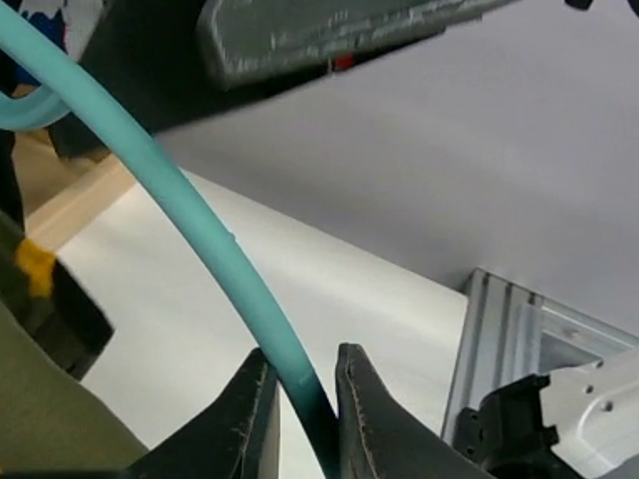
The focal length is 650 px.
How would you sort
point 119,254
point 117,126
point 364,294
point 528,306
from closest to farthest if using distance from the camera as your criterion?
point 117,126, point 119,254, point 364,294, point 528,306

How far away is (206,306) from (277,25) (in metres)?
0.537

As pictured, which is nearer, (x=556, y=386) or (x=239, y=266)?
(x=239, y=266)

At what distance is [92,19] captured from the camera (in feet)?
1.757

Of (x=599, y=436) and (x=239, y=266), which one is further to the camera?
(x=599, y=436)

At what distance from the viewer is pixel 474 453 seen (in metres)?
0.489

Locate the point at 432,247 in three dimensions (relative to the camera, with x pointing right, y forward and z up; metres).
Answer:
(0.137, 0.797, -0.011)

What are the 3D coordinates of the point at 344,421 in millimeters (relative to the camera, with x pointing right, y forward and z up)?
(4, 102, -29)

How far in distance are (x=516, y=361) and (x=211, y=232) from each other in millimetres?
637

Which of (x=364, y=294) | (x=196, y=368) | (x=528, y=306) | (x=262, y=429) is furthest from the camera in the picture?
(x=528, y=306)

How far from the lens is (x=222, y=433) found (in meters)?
0.091

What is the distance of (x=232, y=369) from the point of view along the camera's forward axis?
23.29 inches

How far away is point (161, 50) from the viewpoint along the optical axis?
0.213 meters

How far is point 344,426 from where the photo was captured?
102 millimetres

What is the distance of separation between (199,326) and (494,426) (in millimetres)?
285

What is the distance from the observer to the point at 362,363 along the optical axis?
5.12 inches

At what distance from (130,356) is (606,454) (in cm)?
38.7

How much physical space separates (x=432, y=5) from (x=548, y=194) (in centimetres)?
62.7

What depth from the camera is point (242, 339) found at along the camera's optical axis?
619 millimetres

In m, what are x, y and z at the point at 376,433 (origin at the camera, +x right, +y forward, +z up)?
(0.008, 0.091, -0.028)

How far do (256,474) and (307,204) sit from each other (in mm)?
727

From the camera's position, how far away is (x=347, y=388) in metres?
0.112

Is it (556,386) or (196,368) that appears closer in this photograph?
(556,386)
